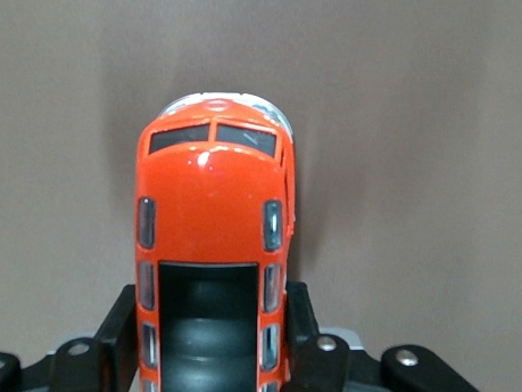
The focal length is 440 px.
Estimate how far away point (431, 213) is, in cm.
16.1
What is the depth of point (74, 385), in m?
0.094
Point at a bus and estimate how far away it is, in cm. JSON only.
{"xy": [215, 160], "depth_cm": 11.1}
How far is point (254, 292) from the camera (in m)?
0.115
